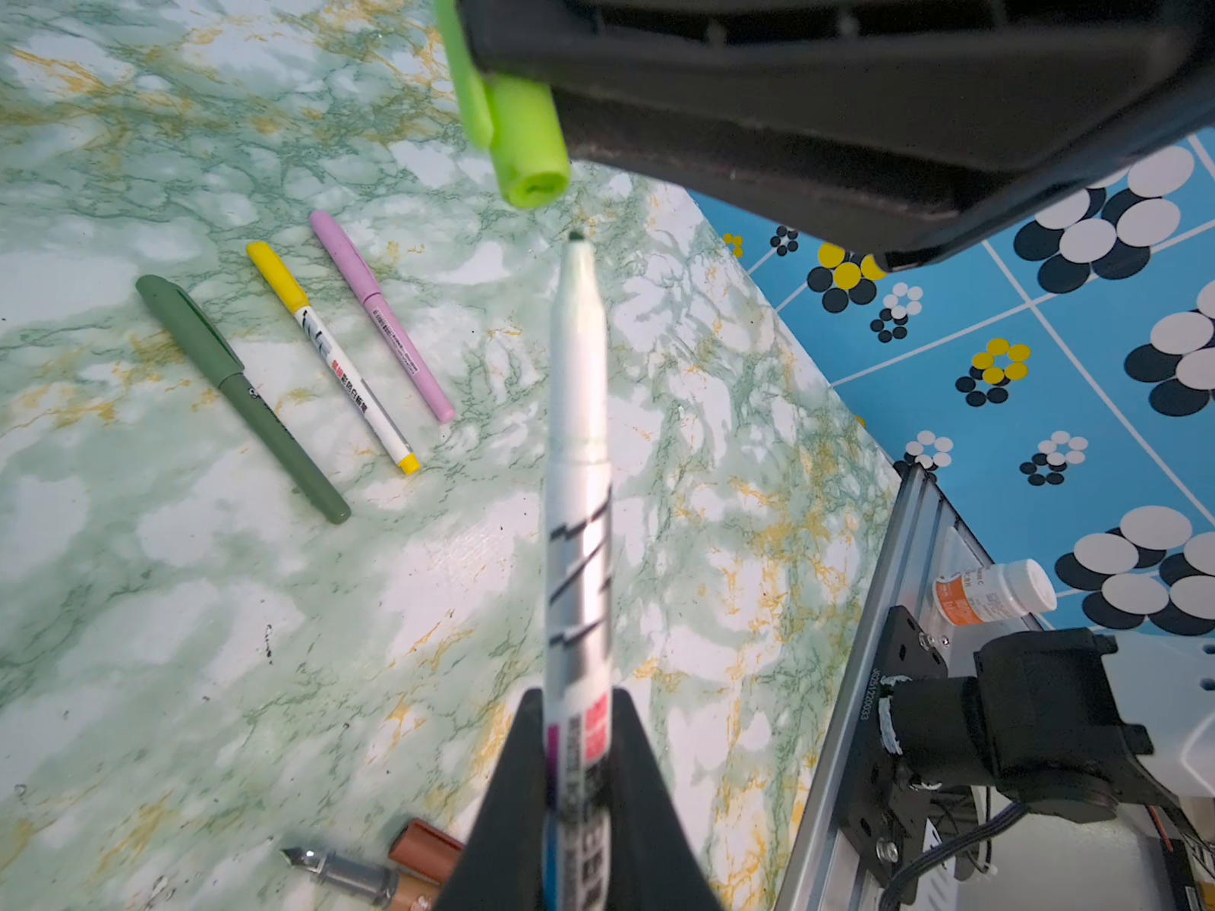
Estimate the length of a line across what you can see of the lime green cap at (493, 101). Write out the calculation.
Physical size ~ 1.3 cm
Edges: (460, 111), (547, 87)
Apparent size = sqrt((547 - 460)**2 + (111 - 87)**2) = 90 px
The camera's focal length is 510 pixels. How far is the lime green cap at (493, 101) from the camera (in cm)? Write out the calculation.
Depth = focal length * physical size / apparent size = 510 * 1.3 / 90 = 7.4 cm
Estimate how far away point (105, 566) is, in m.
0.20
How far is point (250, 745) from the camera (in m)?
0.20
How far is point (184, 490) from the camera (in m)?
0.22
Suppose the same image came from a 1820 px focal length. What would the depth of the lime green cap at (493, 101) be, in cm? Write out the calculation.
Depth = focal length * physical size / apparent size = 1820 * 1.3 / 90 = 26.3 cm
